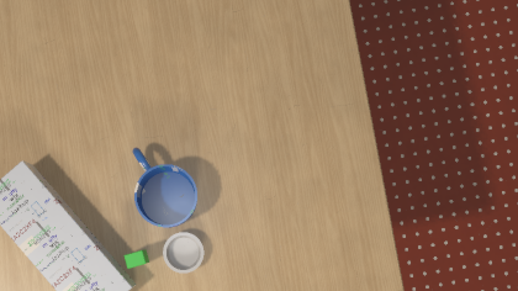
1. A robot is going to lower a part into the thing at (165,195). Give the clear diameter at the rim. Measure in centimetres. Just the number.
7.0
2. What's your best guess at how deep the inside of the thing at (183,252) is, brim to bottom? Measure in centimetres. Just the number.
1.7
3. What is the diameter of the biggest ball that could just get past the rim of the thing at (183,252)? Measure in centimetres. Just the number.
4.3
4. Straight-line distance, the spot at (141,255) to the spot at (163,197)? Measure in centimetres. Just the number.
9.1
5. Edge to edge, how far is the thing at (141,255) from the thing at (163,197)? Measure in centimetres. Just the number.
3.3
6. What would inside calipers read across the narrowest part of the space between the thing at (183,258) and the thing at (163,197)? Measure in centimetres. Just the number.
0.9
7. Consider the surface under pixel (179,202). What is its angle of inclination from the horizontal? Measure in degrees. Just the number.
0
